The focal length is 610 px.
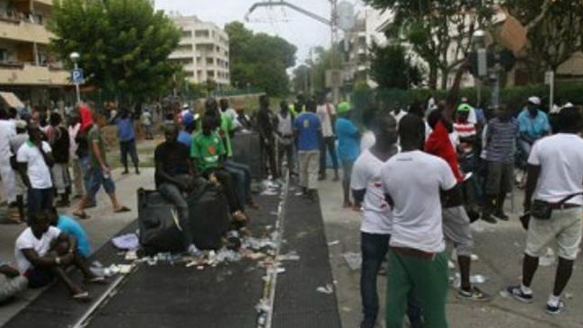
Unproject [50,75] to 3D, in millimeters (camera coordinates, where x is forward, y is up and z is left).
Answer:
(38131, 5665, 15318)

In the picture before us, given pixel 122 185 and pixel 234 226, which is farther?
pixel 122 185

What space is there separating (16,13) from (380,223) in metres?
35.7

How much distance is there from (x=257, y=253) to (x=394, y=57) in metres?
31.6

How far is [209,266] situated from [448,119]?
10.9 feet

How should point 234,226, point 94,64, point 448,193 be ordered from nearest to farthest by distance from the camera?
1. point 448,193
2. point 234,226
3. point 94,64

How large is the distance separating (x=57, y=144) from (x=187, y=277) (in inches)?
214

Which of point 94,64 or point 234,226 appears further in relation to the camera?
point 94,64

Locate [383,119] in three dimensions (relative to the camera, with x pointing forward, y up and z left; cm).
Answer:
(541, 38, -80)

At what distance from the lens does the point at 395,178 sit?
14.1ft

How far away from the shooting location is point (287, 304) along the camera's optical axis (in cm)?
618

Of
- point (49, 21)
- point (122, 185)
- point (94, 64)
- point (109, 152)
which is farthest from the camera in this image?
point (49, 21)

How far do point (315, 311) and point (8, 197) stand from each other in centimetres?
675

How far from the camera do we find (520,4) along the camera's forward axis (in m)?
22.0

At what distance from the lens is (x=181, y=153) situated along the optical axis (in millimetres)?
8203

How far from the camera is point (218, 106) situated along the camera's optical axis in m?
12.6

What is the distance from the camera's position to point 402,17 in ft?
94.2

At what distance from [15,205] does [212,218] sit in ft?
16.0

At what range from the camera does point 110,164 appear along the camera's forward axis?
60.7 feet

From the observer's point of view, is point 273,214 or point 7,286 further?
point 273,214

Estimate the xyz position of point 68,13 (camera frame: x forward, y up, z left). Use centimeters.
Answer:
(2861, 715, 1061)

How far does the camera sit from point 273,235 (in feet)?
29.3

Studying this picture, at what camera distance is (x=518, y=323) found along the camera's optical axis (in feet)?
18.2
